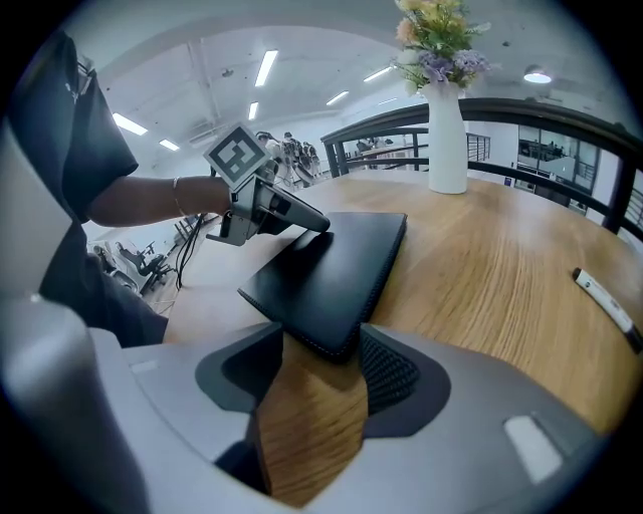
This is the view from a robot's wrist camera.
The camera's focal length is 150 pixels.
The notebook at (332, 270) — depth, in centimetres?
14 cm
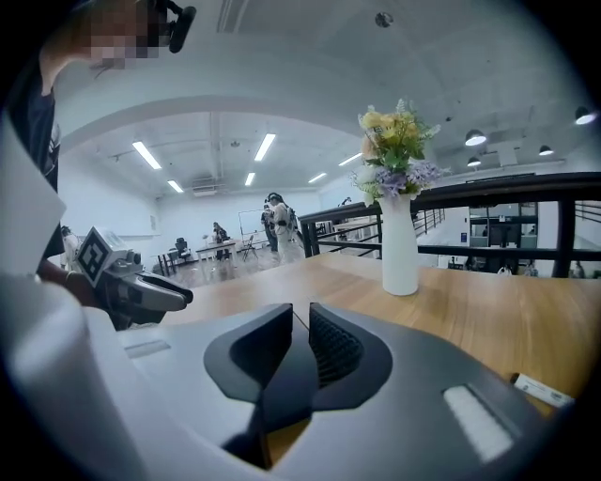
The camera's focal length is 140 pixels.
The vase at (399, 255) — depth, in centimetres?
29 cm
